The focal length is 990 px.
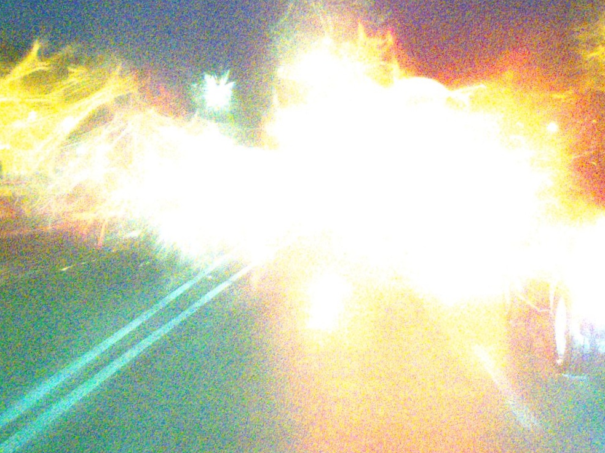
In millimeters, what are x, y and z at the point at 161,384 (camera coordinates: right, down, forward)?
(-1032, 1107, 7431)

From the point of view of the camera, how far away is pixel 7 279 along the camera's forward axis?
1406 cm

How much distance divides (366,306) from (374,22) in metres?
62.3

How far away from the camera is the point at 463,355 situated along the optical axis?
865 centimetres

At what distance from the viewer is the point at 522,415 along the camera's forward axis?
6582mm

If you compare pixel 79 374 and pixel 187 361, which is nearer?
pixel 79 374

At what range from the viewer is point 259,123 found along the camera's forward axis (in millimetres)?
47115

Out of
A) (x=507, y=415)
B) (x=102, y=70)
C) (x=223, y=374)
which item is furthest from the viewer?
(x=102, y=70)

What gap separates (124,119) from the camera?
3606cm

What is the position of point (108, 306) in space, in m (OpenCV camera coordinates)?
(-2.22, 0.87, 11.58)

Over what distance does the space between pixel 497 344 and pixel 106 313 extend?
4.17m

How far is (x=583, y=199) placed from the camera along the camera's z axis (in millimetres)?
6769

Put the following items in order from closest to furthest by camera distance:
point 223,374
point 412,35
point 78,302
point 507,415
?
1. point 507,415
2. point 223,374
3. point 78,302
4. point 412,35

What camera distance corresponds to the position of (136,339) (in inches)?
373

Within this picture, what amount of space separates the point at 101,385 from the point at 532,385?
10.5ft

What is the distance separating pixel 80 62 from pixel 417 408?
4240cm

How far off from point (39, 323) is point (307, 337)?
2.78 metres

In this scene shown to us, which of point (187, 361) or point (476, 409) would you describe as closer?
point (476, 409)

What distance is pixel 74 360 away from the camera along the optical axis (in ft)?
26.9

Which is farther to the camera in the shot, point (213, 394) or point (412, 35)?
point (412, 35)

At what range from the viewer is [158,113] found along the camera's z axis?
36.1 metres

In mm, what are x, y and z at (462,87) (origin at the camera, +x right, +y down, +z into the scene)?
(11736, -9775, 72301)

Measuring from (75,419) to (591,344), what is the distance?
138 inches
